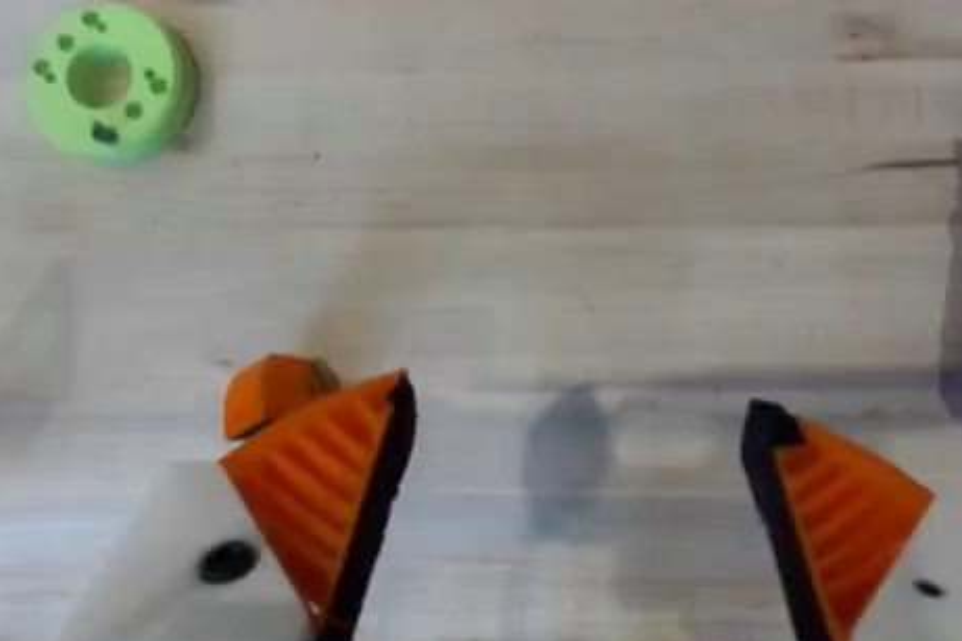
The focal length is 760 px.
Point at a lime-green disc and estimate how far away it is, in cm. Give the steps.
Location: (109, 90)
Edges: (28, 82), (195, 82)
Apparent size = 195 - 28 = 167 px
Physical size ~ 9.0 cm
Depth = focal length * physical size / apparent size = 760 * 9.0 / 167 = 41.0 cm
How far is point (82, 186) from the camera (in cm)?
43.2
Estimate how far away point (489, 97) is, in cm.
41.9
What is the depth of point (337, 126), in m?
0.424
